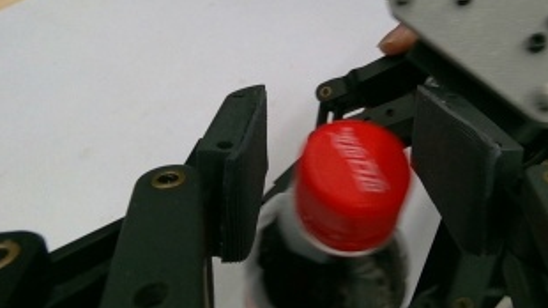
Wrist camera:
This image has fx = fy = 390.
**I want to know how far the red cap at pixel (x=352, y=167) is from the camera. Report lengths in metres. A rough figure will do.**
0.10 metres

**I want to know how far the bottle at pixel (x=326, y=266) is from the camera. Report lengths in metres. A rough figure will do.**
0.11 metres

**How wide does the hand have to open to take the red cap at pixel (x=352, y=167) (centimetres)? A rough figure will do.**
3 centimetres

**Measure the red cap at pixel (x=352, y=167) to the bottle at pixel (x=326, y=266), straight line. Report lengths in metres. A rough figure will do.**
0.03 metres

